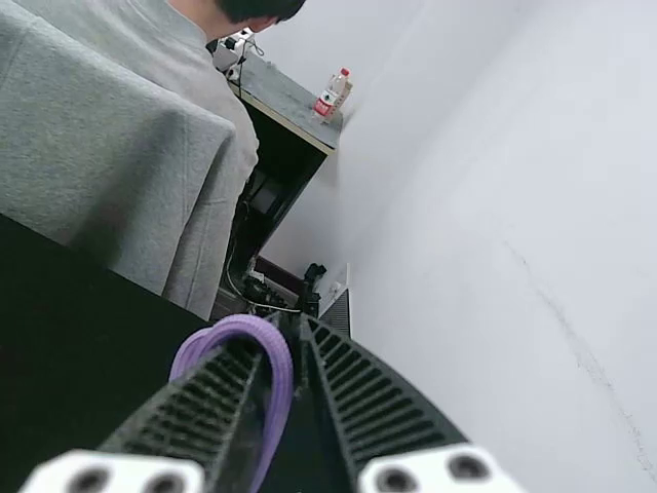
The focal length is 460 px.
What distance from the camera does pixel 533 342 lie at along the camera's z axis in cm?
71.9

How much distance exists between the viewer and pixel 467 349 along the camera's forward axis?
0.843 m

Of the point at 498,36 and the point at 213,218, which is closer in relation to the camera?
the point at 213,218

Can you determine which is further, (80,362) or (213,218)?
(213,218)

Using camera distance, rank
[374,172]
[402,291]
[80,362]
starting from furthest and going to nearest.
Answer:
[374,172], [402,291], [80,362]

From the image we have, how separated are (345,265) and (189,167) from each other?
3.418 feet

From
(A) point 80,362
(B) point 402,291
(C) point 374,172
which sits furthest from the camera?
(C) point 374,172

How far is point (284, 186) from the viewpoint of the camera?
185.4 centimetres

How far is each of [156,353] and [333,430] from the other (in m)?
0.479

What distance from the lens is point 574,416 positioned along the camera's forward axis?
59.2 cm

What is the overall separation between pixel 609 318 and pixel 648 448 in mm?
183

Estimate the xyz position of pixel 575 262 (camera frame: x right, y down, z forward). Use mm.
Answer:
(402, 32, 740)

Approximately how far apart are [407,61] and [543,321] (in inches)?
51.90

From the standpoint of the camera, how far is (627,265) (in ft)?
2.141

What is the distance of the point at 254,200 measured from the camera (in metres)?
1.893

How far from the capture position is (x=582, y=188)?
0.826m

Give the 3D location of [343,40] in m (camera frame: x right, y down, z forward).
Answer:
(0.084, -0.793, 1.832)

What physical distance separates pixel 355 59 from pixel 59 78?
143.3cm

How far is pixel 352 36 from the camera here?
5.977 feet

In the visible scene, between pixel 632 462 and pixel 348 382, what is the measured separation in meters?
0.555

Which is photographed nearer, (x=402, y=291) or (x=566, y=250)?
(x=566, y=250)

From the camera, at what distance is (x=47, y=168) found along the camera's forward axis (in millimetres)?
652

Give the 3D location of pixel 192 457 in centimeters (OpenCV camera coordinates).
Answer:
(-2.4, 4.0, 8.6)
